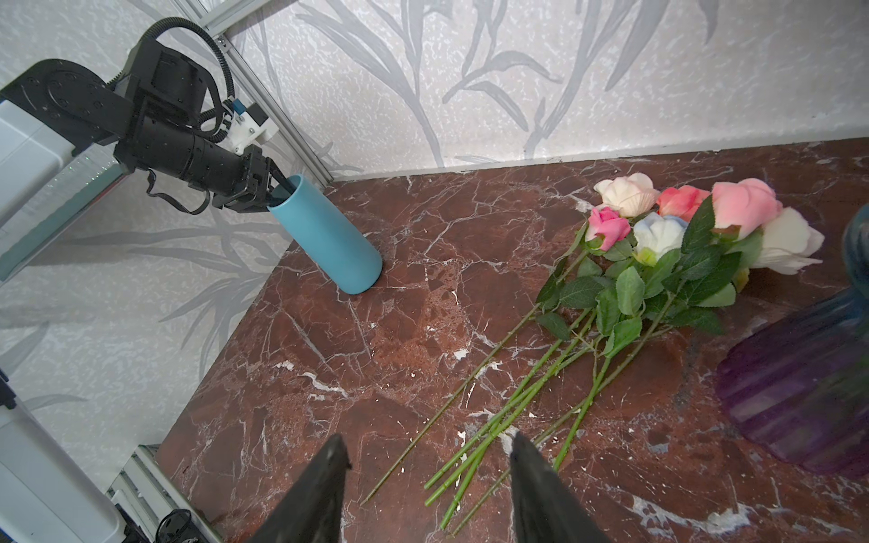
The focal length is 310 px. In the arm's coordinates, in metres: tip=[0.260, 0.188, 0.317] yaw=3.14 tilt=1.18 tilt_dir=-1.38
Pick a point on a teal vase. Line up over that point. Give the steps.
Teal vase: pixel (329, 235)
Where the gripper would land: (546, 507)
Gap right in the image ≈ -0.236 m
Gap up in the image ≈ 0.337 m
Image right, in the arm's axes = (cos(yaw), sin(yaw)) = (cos(3.14), sin(3.14)) = (-1.000, 0.002)
Image up, in the arm's axes = (-sin(yaw), cos(yaw)) = (-0.002, -1.000)
Move = gap right · image right + gap up · image up = -0.236 · (-1.000, 0.002) + 0.337 · (-0.002, -1.000) = (0.235, -0.337) m
Goal = tip + move = (0.260, 0.188) + (0.235, -0.337) = (0.495, -0.149) m
Length of the move = √(0.235² + (-0.337)²) = 0.411 m
Lined up before moving (within 0.02 m)? 0.411 ≥ 0.02, so no
